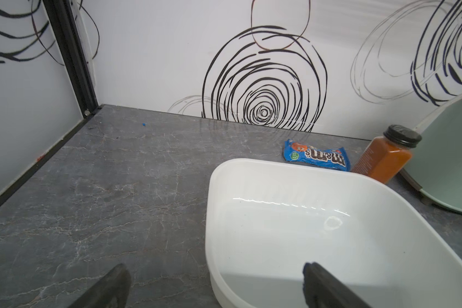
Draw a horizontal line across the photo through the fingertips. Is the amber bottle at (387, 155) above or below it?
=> Above.
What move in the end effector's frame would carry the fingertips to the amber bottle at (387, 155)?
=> 264 millimetres to the right / 25 millimetres down / 198 millimetres forward.
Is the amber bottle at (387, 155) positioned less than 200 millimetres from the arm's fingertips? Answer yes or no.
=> No.
